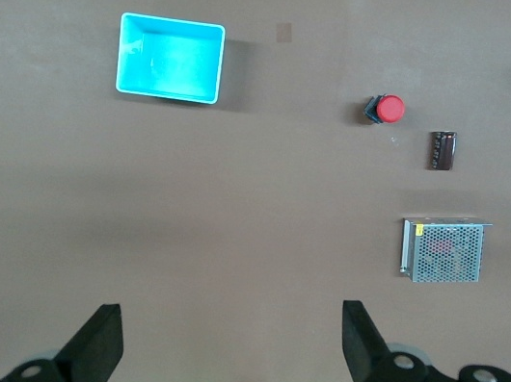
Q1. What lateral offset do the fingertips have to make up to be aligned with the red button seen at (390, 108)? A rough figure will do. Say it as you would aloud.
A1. twenty centimetres right

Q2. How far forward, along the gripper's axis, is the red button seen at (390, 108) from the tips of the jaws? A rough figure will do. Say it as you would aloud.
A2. thirty-eight centimetres

